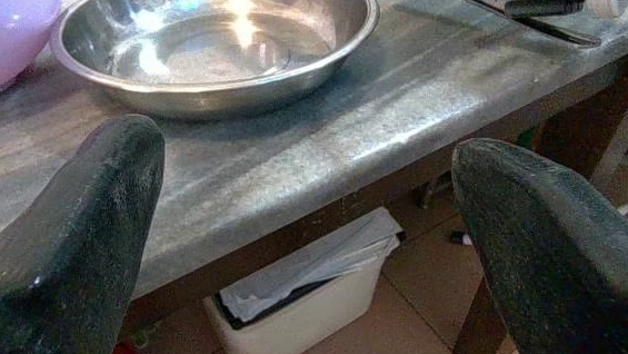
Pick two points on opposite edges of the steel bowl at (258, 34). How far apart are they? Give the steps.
Actual size: about 14.2 cm
Opposite edges: (55, 55), (375, 23)
Size in the image = sqrt((375 - 55)^2 + (55 - 23)^2) = 322 px
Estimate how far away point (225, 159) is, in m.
0.178
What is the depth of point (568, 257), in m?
0.063
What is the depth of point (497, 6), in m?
0.276
